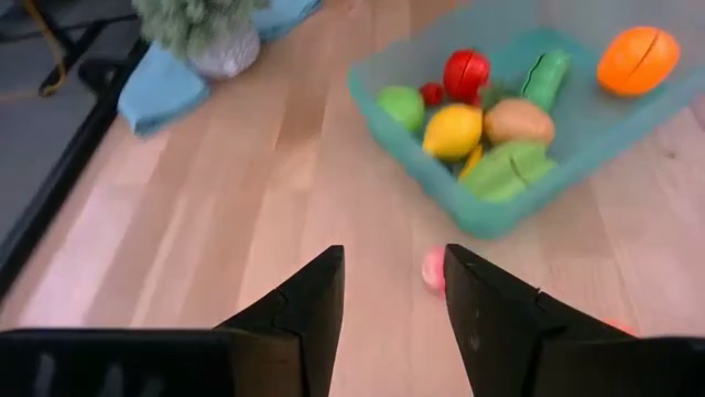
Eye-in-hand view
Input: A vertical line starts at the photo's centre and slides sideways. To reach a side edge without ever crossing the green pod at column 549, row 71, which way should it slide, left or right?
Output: left
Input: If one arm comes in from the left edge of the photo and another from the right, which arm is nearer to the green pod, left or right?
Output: right
